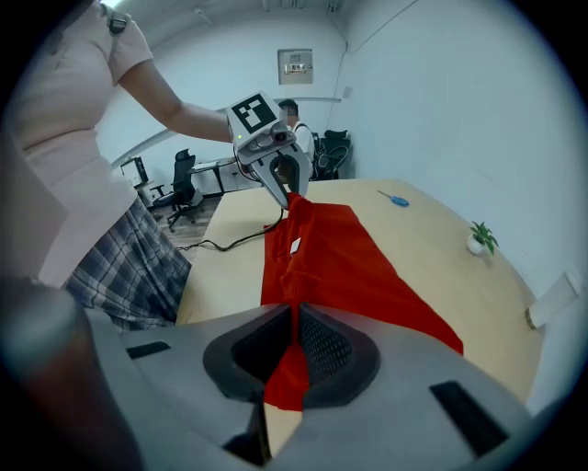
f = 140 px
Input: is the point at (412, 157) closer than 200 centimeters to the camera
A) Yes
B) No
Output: A
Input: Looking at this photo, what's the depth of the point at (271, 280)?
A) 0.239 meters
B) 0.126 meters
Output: A
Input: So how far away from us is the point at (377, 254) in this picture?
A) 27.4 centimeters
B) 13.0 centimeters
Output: A
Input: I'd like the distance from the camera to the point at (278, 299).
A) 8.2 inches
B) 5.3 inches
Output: A
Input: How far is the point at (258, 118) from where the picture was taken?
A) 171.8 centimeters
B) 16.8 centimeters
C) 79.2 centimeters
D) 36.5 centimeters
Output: B
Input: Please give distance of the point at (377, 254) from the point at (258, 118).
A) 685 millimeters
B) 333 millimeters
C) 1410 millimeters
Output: B
